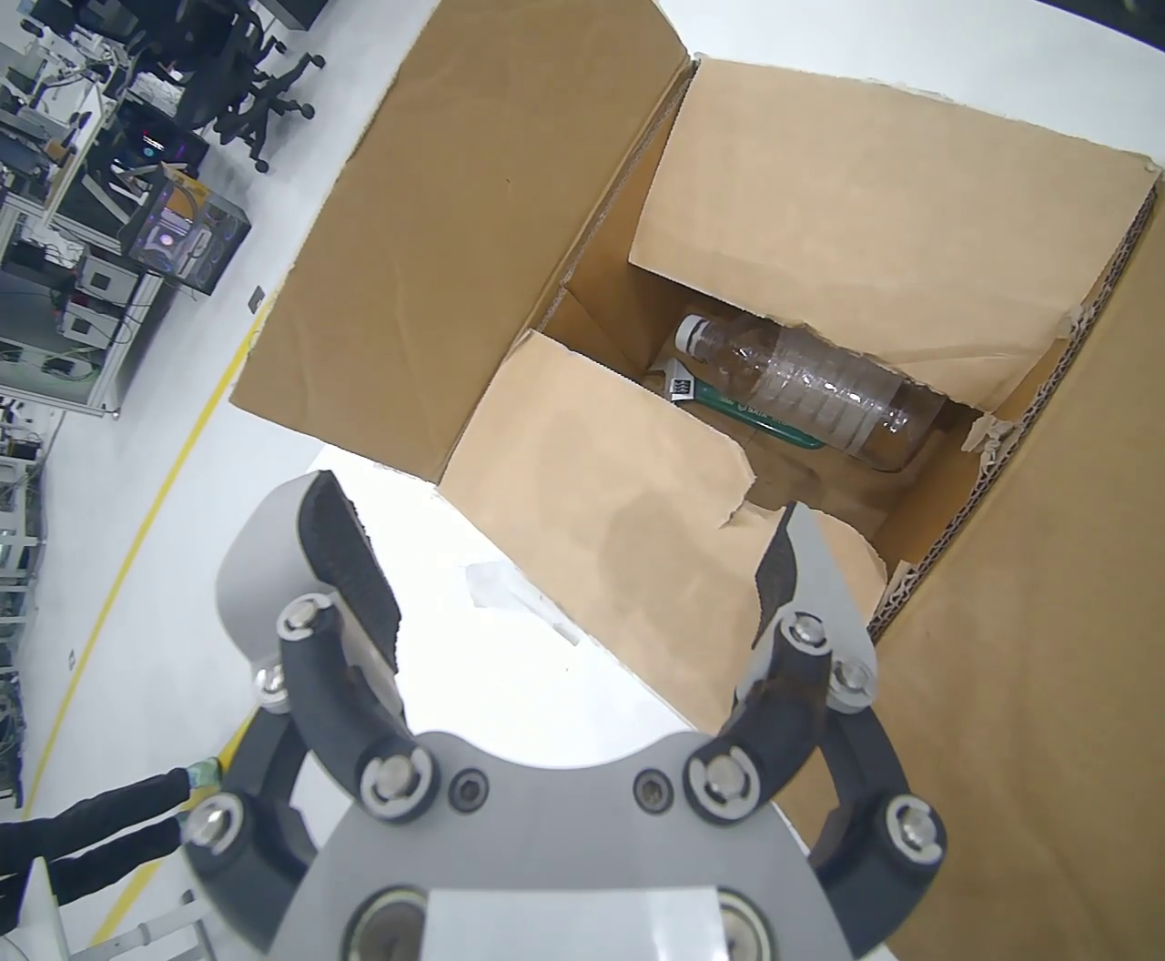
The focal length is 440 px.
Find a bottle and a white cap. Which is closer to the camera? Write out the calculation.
Bottle: at (826, 391), depth ≈ 26.9 cm
White cap: at (685, 338), depth ≈ 33.3 cm
Comparison: 26.9 < 33.3
Closer: bottle
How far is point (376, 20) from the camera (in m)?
2.015
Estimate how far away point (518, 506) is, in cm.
26.3
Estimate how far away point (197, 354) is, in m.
2.247
